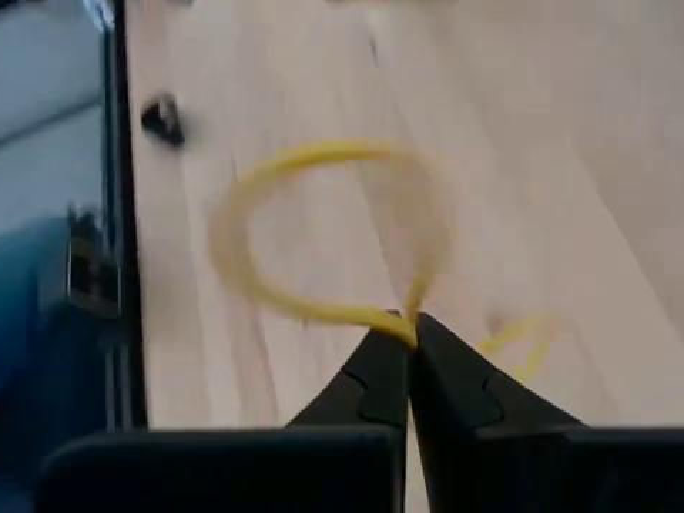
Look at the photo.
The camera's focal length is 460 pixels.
Q: How much distance separates the camera from the surface at <131, 52>? Reply in plain English.
A: Approximately 18.8 in.
Q: How much distance separates the camera from the surface at <214, 337>? Reply in plain English.
A: Approximately 12.9 in.
Q: How much distance separates the camera from the surface at <460, 175>? Reply in plain English.
A: Approximately 12.4 in.
Q: How much distance separates the camera from the surface at <466, 396>? Reply in plain English.
A: Approximately 2.6 in.
Q: How much distance separates the camera from the surface at <111, 346>? Reply in plain English.
A: Approximately 13.7 in.
